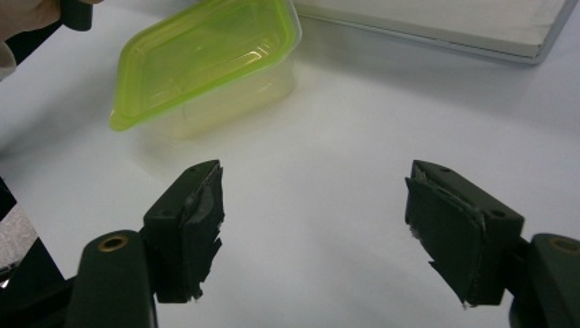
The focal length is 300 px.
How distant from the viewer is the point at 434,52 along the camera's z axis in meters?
0.21

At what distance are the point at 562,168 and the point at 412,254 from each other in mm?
92

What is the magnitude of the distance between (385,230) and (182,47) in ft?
0.69

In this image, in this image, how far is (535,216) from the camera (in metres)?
0.15

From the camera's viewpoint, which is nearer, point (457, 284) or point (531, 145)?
point (457, 284)

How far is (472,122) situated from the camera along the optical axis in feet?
0.60

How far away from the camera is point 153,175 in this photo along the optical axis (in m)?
0.25

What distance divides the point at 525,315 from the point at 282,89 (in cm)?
21.3

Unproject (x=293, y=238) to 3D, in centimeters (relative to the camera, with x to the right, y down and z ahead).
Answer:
(0.2, 4.8, 18.9)

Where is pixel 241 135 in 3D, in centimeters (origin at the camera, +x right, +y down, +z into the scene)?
(-3.9, -2.2, 24.0)

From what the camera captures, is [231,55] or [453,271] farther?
[231,55]

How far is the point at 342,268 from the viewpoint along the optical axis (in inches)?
6.75

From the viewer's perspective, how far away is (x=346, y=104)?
0.724 feet

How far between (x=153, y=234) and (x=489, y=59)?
22.8 cm

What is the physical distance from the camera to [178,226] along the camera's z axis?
6.9 centimetres

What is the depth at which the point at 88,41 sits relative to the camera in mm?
399

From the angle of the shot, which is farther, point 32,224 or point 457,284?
point 32,224
